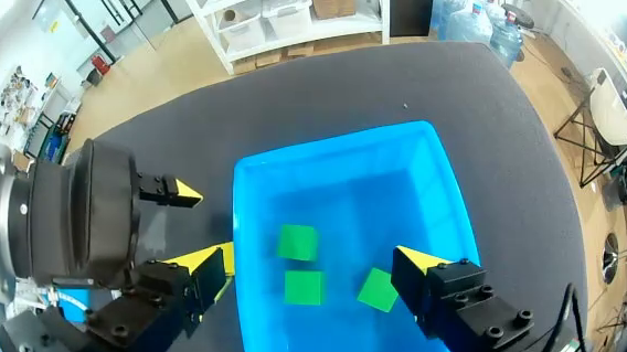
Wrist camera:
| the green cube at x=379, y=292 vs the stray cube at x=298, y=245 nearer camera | the green cube |
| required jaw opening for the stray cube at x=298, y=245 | 3 cm |
